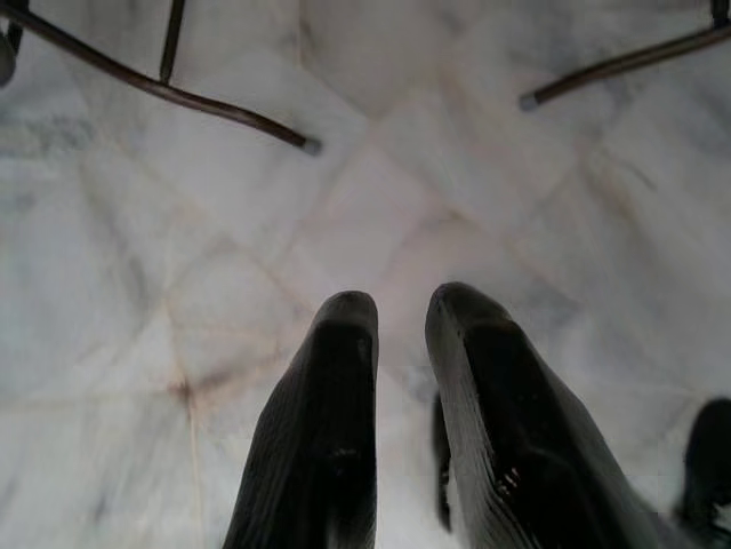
the spot at pixel x=94, y=528 distance to camera: 716 mm
the pale tiled floor at pixel x=171, y=229 distance to camera: 793 mm
the spot at pixel x=153, y=514 distance to camera: 704 mm
the spot at pixel x=134, y=495 distance to camera: 713 mm
the spot at pixel x=90, y=437 distance to camera: 744 mm
